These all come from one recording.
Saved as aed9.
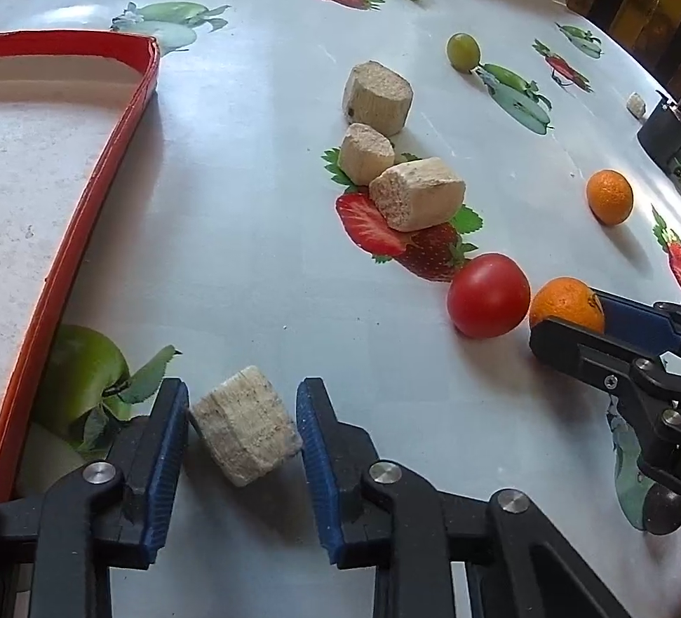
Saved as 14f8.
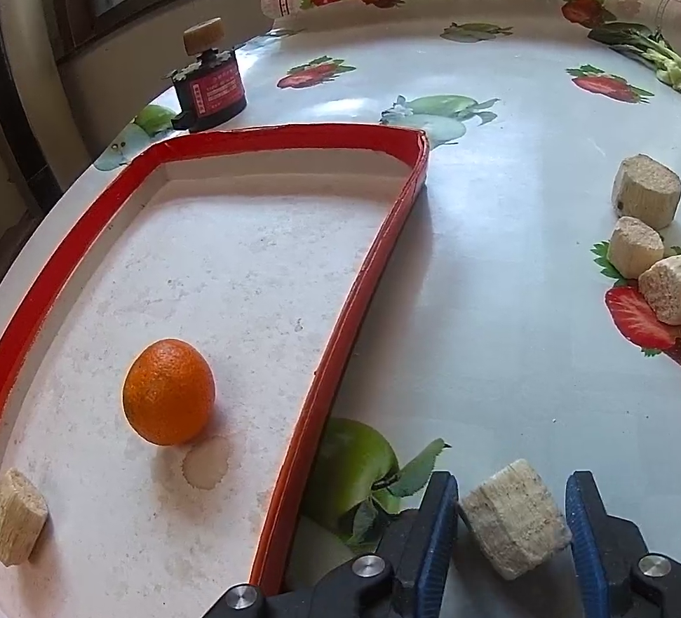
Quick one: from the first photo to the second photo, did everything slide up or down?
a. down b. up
a. down
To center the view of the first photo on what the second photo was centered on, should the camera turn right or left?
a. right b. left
b. left
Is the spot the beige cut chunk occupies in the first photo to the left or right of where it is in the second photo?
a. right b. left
b. left
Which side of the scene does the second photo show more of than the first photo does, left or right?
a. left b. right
a. left
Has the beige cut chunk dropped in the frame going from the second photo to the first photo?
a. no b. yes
a. no
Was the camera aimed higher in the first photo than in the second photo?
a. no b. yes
a. no
